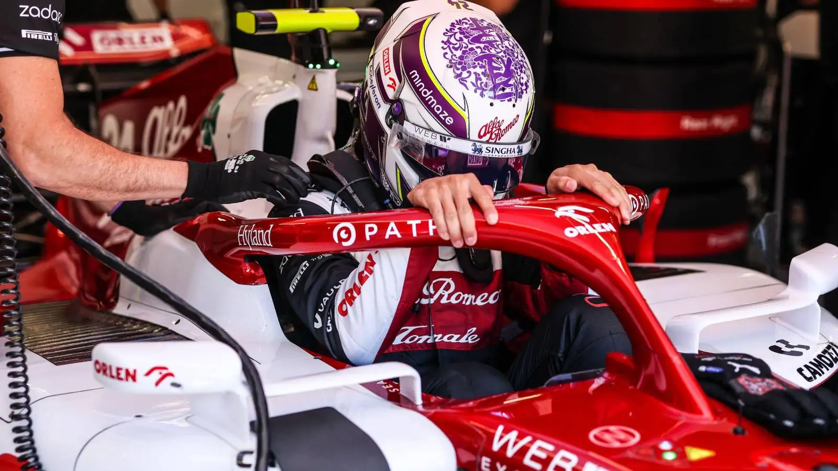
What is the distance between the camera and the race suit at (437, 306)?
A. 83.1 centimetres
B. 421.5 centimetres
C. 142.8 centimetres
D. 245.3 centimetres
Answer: D. 245.3 centimetres
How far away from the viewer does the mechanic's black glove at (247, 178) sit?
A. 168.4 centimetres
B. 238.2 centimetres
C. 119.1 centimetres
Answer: B. 238.2 centimetres
